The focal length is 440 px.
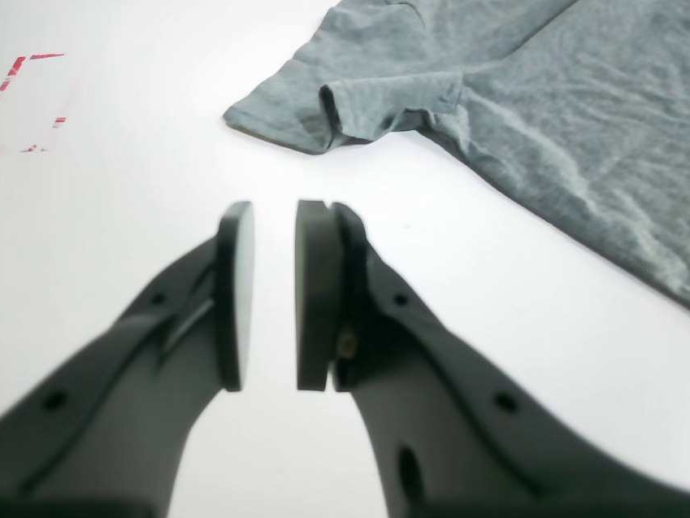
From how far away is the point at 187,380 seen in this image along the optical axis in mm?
82

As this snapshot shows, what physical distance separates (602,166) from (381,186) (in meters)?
0.142

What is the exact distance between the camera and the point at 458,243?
0.917 feet

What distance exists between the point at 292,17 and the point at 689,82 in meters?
0.345

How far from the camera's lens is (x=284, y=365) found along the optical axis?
235mm

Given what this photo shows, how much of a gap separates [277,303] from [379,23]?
308 mm

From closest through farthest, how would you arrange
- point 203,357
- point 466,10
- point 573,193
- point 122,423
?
point 122,423 < point 203,357 < point 573,193 < point 466,10

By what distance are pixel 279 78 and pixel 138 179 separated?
6.16 inches

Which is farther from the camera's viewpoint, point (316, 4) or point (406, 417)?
point (316, 4)

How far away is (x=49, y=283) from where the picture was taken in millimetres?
271

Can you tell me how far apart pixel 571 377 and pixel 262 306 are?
16.2cm

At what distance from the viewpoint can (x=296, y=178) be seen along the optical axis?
32.0 cm

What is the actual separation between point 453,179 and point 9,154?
373mm

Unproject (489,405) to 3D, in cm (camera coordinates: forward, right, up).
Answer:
(6.4, 2.0, -2.0)

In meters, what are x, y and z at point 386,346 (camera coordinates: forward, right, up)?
(0.084, 0.007, -0.016)

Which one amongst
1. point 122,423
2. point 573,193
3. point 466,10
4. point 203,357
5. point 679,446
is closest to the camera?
point 122,423

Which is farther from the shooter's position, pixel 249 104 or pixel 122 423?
pixel 249 104

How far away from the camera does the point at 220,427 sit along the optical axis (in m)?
0.217

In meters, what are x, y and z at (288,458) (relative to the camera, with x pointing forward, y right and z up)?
(0.208, -0.027, -0.094)

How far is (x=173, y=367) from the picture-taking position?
76 millimetres

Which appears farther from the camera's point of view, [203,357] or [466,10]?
[466,10]

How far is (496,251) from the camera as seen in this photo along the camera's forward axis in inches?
10.84

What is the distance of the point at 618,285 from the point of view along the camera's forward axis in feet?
0.844
